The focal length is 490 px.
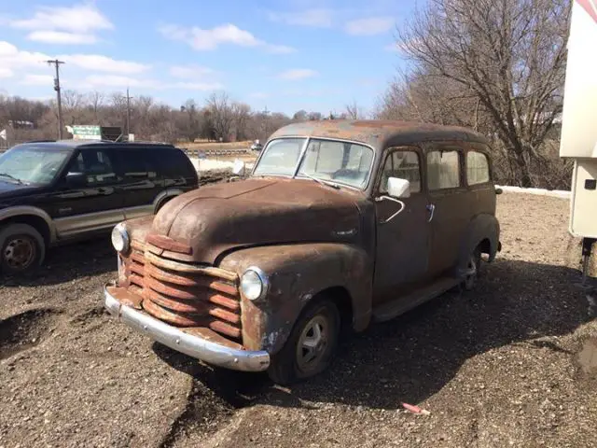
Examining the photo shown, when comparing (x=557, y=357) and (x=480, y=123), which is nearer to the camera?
(x=557, y=357)

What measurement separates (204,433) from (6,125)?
8698cm

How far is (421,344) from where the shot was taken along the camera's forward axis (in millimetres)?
4691

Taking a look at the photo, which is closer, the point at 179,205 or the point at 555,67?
the point at 179,205

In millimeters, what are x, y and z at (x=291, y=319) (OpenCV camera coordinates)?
(-49, 666, 3441)

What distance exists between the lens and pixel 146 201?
8.38 meters

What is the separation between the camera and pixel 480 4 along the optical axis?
1647 centimetres

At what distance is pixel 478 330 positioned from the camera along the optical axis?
16.7 ft

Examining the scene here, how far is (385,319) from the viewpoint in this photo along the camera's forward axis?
172 inches

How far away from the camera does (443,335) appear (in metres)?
4.93

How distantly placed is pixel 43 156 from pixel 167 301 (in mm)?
5145

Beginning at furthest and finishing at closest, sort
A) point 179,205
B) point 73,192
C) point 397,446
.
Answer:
point 73,192, point 179,205, point 397,446

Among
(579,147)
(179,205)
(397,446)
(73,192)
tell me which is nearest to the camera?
(397,446)

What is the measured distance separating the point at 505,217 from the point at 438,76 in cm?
823

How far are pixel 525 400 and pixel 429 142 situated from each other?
2670 millimetres

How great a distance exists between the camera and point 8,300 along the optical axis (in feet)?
19.2

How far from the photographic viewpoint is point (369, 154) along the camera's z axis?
15.1 ft

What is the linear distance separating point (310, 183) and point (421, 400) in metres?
2.10

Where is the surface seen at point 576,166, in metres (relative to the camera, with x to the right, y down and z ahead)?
(3.17, -0.66, 5.65)

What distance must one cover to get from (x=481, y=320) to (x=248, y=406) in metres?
2.91

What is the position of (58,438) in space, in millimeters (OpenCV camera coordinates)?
(-1552, 1383, 3193)

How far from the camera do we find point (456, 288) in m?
6.21

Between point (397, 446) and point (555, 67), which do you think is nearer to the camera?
point (397, 446)
